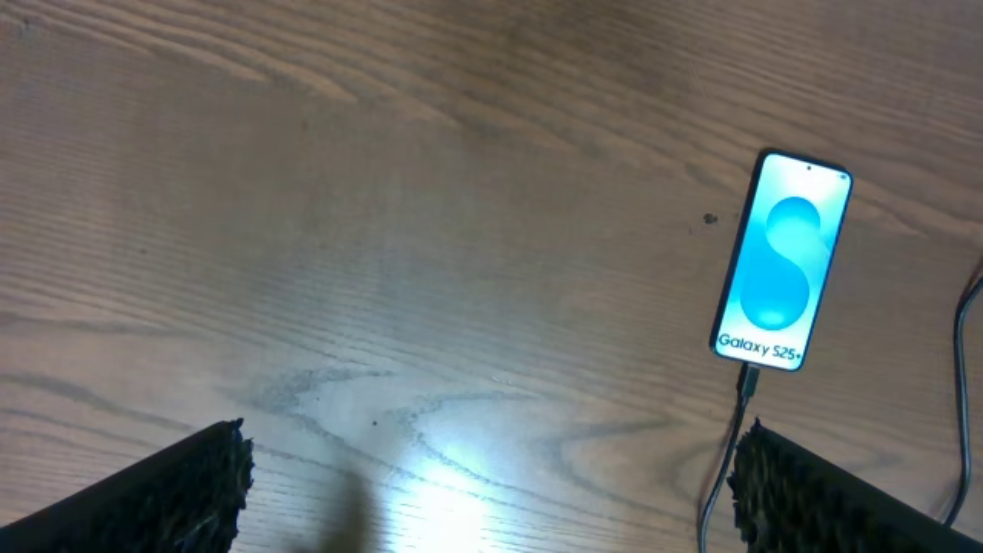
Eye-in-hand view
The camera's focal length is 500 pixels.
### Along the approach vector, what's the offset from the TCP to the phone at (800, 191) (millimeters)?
Close to 293 mm.

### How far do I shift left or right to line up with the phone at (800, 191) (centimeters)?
23 cm to the right or so.

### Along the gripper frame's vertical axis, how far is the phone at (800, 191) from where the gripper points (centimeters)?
Shift 3 cm down.

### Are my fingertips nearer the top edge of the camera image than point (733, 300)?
No.

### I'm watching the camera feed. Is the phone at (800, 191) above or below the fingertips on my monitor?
The phone at (800, 191) appears above the fingertips in the picture.

